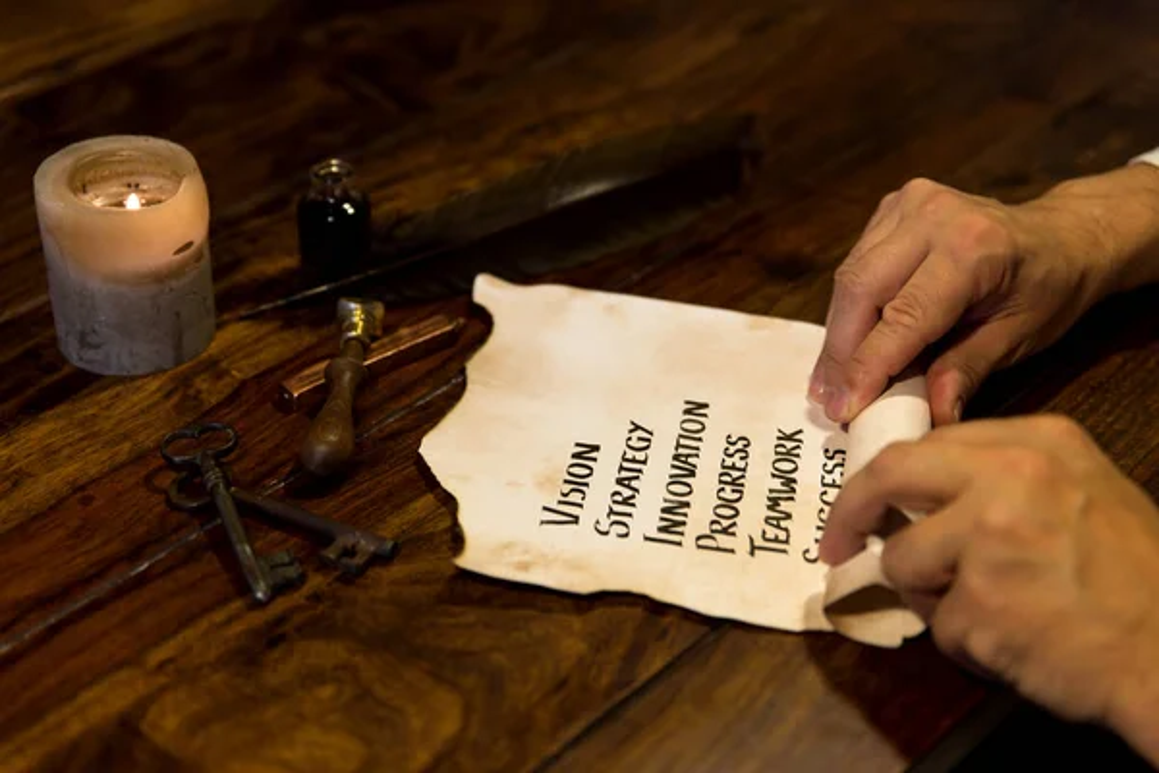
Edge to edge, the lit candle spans 7.0cm.
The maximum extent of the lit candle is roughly 10.2cm.
